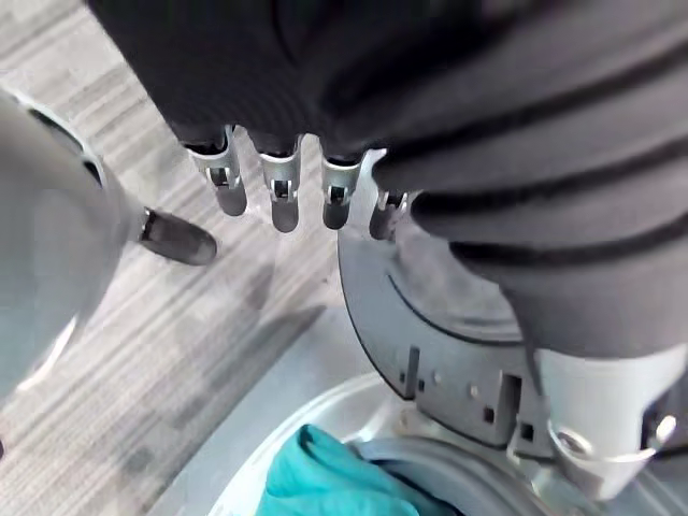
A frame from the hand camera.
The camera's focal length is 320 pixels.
which one is more distant the surface at column 202, row 91 or the surface at column 420, row 355
The surface at column 420, row 355.
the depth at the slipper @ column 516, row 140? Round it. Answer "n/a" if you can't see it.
n/a
Do you see a teal cloth anywhere? Return a boolean.
True
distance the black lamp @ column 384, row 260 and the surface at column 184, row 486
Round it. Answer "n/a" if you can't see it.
n/a
Find the distance between the surface at column 56, row 76 and the camera. Round it.
About 50 centimetres.
